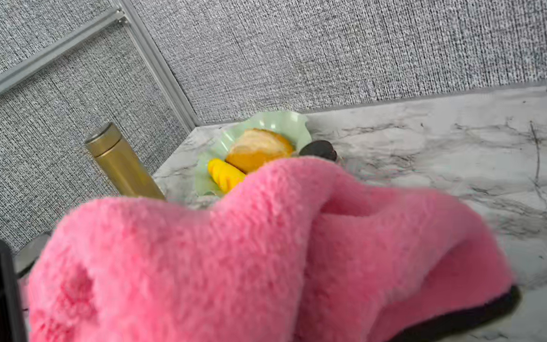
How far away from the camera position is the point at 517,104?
1.607 ft

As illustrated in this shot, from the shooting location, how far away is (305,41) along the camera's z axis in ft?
2.118

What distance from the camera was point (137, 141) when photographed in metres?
0.811

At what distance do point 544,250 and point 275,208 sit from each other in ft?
1.233

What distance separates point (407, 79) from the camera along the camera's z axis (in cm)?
60.6

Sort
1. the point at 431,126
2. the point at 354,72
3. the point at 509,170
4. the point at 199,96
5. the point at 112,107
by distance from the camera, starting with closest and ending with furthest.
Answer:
the point at 509,170 → the point at 431,126 → the point at 354,72 → the point at 112,107 → the point at 199,96

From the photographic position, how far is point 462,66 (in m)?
0.555

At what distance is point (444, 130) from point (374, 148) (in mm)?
91

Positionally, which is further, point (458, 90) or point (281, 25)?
point (281, 25)

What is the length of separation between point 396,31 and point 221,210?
583 mm

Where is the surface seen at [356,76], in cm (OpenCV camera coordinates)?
(15.2, -17.3, 64.6)

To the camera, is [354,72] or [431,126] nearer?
[431,126]

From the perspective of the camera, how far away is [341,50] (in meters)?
0.623

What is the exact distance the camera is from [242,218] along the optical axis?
6.4cm

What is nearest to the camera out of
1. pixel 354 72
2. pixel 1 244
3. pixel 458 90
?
pixel 1 244

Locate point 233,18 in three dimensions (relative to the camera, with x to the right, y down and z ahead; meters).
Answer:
(-0.090, -0.323, 0.683)

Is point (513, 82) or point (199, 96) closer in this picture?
point (513, 82)

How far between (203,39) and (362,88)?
0.393 metres

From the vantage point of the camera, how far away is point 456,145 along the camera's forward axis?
19.12 inches

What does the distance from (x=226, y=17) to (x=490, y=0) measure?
45.6 cm

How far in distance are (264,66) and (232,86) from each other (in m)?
0.127

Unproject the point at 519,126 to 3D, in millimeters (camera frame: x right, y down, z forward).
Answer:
(291, -57, 467)

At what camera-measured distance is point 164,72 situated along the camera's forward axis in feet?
2.825
